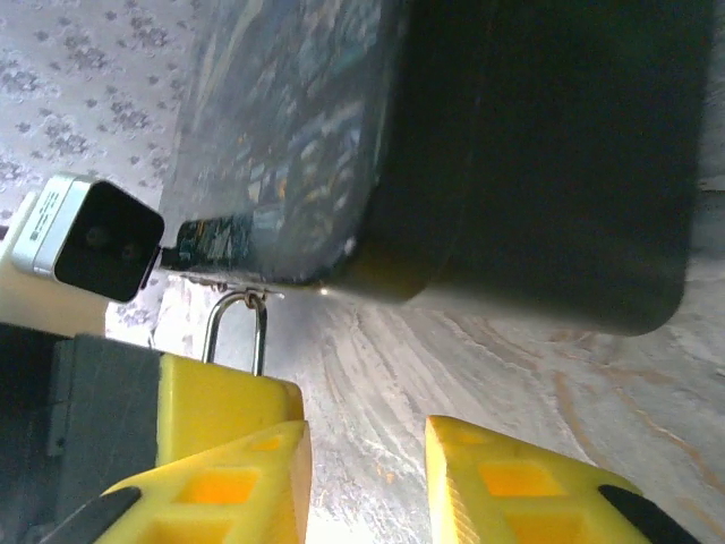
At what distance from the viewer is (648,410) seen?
106mm

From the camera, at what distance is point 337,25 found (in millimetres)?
68

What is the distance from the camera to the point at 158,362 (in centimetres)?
12.9

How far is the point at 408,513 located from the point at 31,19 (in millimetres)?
695

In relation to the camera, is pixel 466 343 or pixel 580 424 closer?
pixel 580 424

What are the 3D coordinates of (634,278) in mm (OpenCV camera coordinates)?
(55, 1, 89)

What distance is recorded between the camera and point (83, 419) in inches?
5.07

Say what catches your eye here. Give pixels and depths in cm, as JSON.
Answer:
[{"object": "shackle", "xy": [235, 330], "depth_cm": 36.7}, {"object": "marble table", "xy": [373, 374], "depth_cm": 20.1}]

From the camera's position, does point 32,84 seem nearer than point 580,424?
No

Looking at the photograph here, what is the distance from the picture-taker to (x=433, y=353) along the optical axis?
0.562 feet

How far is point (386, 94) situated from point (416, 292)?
0.088ft

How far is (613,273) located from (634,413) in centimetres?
4.7

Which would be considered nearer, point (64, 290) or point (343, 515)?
point (64, 290)

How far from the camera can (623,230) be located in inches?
3.23

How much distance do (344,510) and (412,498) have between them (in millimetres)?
49

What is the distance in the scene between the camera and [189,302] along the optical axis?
1.711 feet

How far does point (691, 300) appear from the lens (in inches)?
4.06

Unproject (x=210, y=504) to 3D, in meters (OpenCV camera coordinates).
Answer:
(-0.021, 0.032, 0.060)
